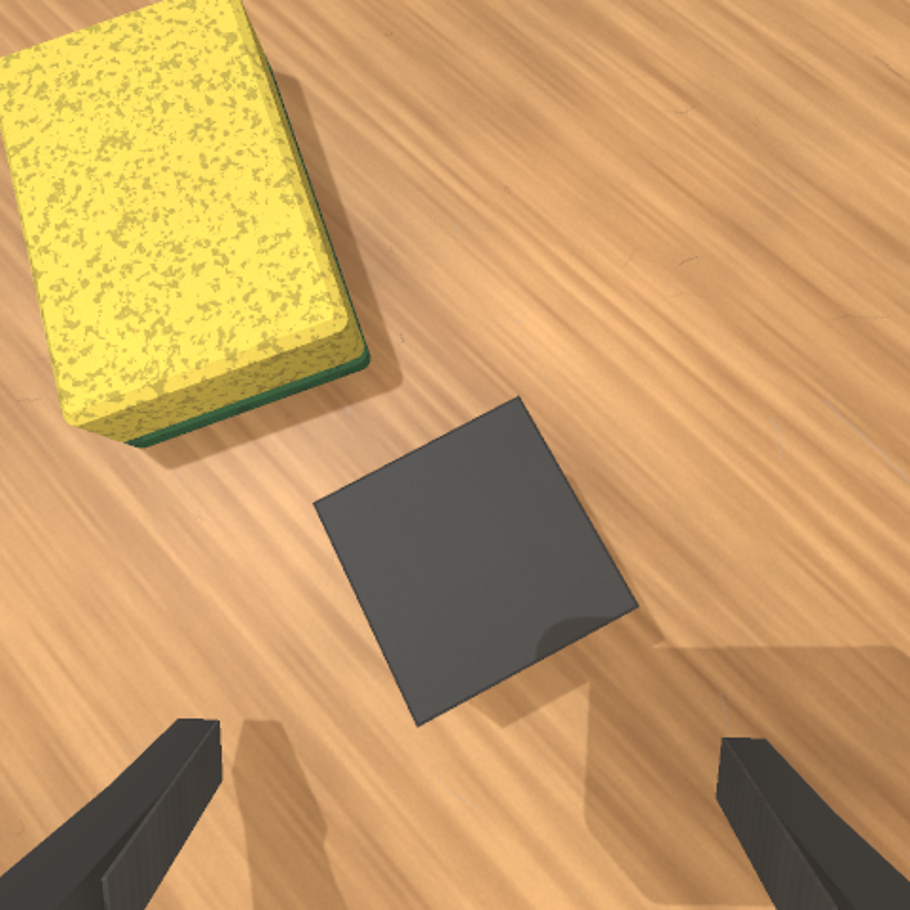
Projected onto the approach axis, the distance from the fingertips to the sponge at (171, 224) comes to 2.6 cm.
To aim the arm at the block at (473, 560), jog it 0.1 cm right and 4.1 cm up.
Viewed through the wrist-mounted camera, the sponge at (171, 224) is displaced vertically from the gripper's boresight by 9.7 cm up.
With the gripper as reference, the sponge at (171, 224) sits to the left.
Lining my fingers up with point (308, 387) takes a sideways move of 3.7 cm left.
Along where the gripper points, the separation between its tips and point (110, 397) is 1.4 cm.
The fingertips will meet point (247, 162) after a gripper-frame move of 4.5 cm left, 11.0 cm up and 3.1 cm forward.
